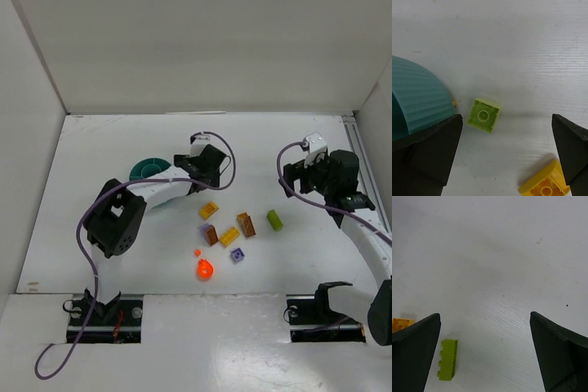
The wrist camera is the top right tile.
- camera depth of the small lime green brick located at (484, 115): 0.180 m
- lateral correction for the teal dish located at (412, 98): left: 0.071 m
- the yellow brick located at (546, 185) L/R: right
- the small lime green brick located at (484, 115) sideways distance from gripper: left: 0.025 m
